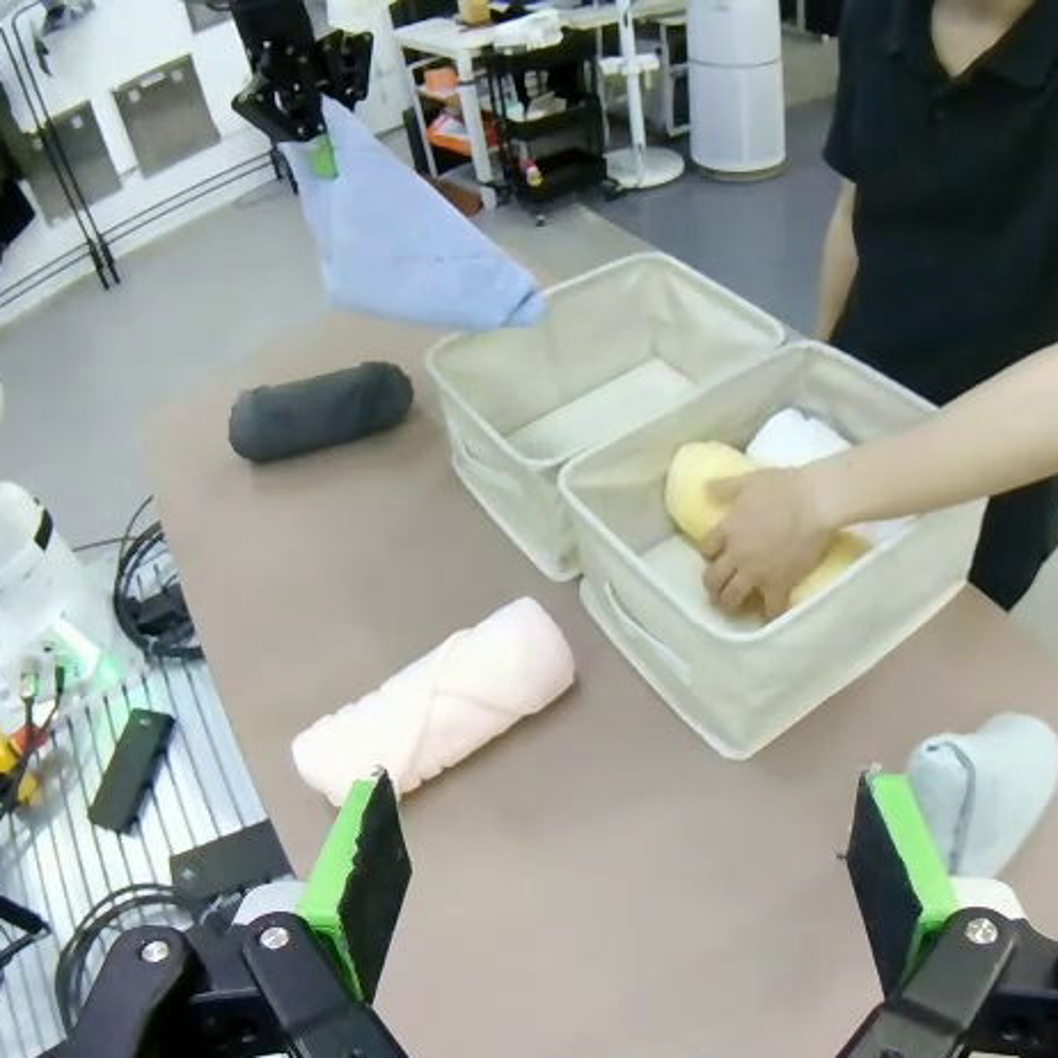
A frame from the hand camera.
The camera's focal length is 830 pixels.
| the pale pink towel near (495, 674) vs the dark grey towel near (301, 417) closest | pale pink towel |
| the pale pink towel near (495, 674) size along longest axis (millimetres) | 216 |
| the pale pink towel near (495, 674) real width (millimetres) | 78 |
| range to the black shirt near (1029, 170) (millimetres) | 543 |
